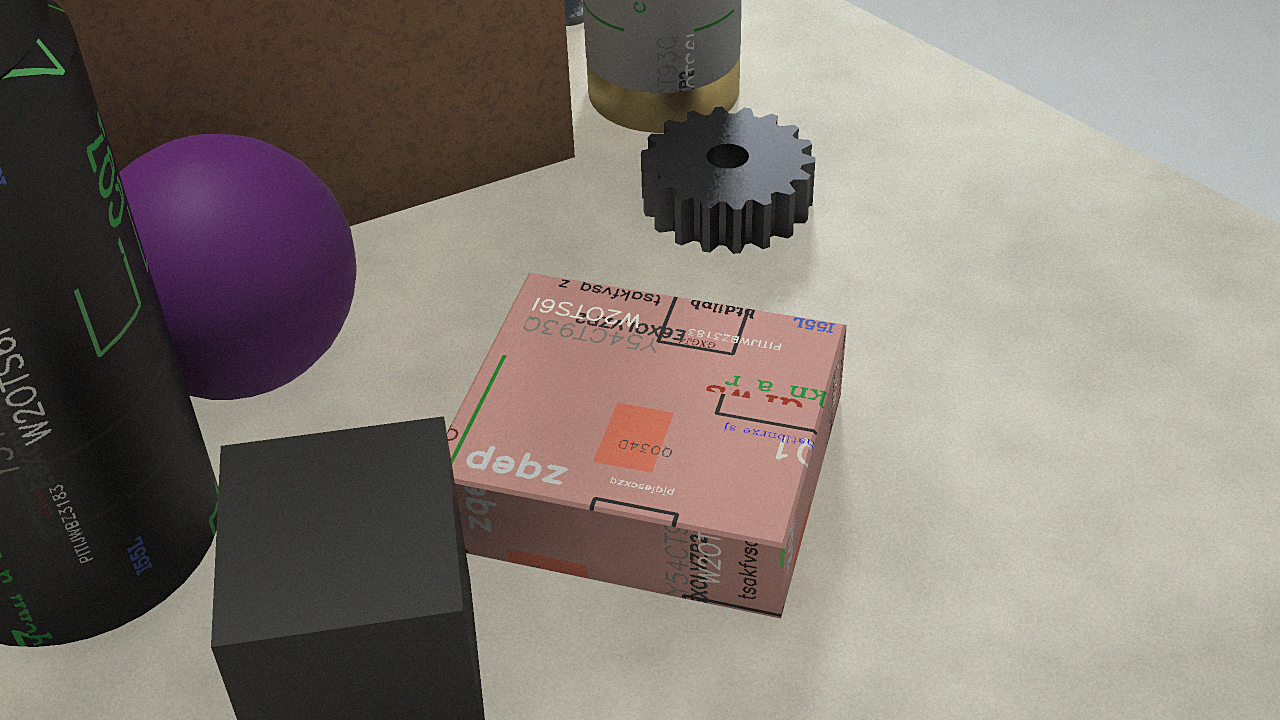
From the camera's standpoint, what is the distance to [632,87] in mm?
484

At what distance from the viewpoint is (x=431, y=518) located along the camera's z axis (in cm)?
30.6

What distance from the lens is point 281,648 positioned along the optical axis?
0.29 meters

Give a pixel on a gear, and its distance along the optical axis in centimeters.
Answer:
(727, 179), 44.8 centimeters

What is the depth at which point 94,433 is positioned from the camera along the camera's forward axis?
316 mm

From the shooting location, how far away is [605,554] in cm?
35.5

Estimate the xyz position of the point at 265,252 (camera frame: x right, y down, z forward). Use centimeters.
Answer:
(-8.9, -2.5, 36.9)

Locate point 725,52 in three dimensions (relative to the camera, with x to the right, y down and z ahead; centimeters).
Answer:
(2.7, -9.6, 48.4)

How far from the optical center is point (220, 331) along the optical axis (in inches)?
14.53

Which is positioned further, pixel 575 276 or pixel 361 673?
pixel 575 276

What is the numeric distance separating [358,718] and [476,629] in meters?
0.05

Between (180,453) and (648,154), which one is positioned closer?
(180,453)

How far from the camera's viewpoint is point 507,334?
1.270 feet

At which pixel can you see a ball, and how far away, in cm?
(241,260), 36.6 cm

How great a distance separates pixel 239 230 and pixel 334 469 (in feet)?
0.26

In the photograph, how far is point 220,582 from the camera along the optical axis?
296 millimetres

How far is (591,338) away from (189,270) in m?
0.10

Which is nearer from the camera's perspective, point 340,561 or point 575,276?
point 340,561

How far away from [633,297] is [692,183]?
64 millimetres
